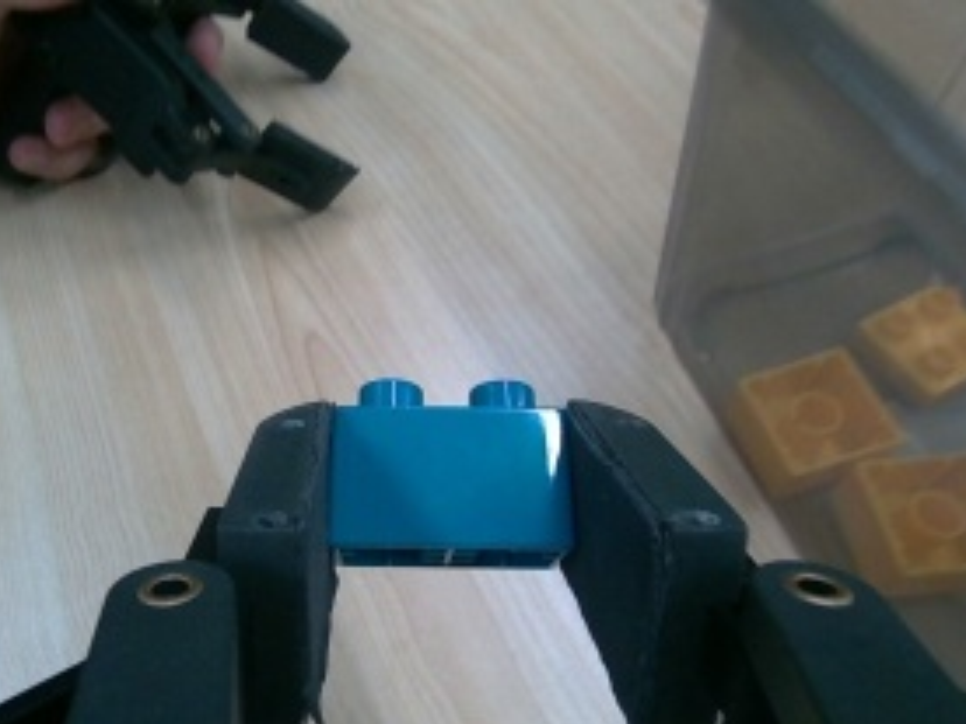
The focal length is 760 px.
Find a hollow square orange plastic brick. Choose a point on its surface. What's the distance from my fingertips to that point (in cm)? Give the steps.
Where the fingertips would meet: at (446, 463), depth ≈ 11.2 cm
Hollow square orange plastic brick: at (813, 424), depth ≈ 18.8 cm
Forward = object depth - fingertip depth = 18.8 - 11.2 = 7.6 cm
Right of the fingertips ≈ 9.8 cm
Down from the fingertips ≈ -0.5 cm
Total distance = √(forward² + right² + down²) = √(7.6² + 9.8² + (-0.5)²) = 12.4 cm
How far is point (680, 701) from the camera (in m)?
0.073
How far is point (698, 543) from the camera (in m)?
0.067
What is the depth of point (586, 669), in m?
0.205
